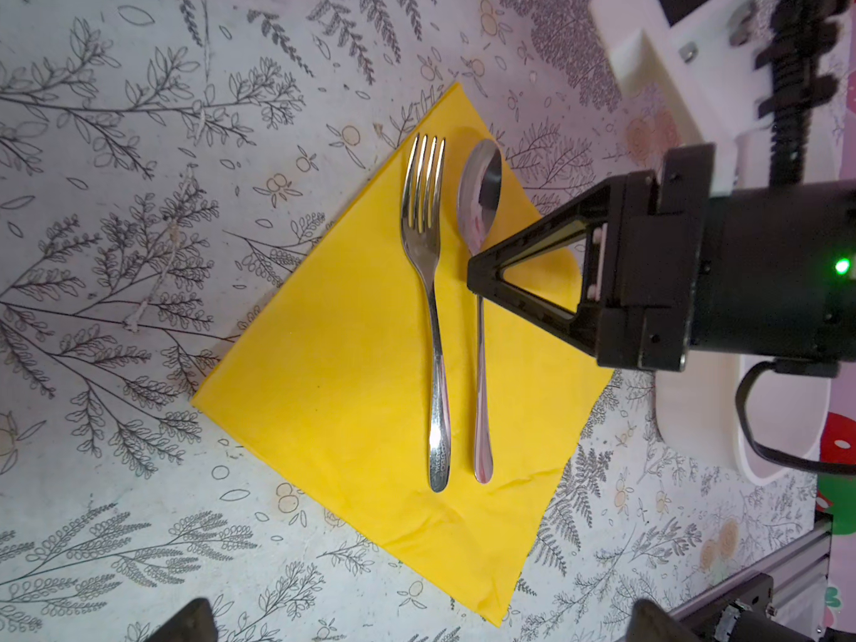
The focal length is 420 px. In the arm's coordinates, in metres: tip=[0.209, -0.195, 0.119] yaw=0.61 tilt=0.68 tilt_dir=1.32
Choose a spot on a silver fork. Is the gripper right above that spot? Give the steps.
Silver fork: pixel (435, 326)
Spot straight below the gripper: (287, 492)
Offset right in the image ≈ 0.072 m
Offset up in the image ≈ 0.072 m
Image right, in the arm's axes = (cos(yaw), sin(yaw)) = (cos(0.61), sin(0.61)) = (0.820, 0.573)
Image up, in the arm's axes = (-sin(yaw), cos(yaw)) = (-0.573, 0.820)
Move = offset right * image right + offset up * image up = 0.072 * (0.820, 0.573) + 0.072 * (-0.573, 0.820) = (0.018, 0.100) m
New position = tip + move = (0.209, -0.195) + (0.018, 0.100) = (0.227, -0.095) m
Length of the move = sqrt(0.018^2 + 0.100^2) = 0.102 m
Lined up (within 0.02 m)? 0.102 >= 0.02, so no
